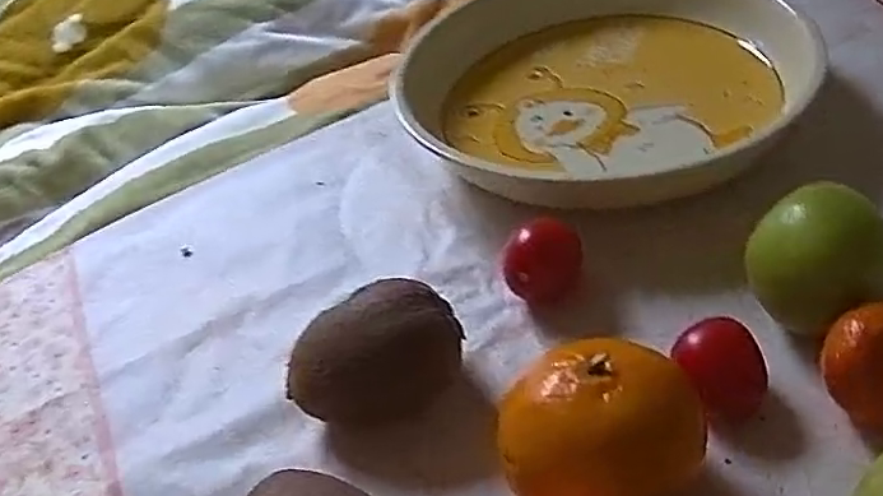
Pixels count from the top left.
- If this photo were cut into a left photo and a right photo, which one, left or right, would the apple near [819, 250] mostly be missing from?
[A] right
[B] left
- B
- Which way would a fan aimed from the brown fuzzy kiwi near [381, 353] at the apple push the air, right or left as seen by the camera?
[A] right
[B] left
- A
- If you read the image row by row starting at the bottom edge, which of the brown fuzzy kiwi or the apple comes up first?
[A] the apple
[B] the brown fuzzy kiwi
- B
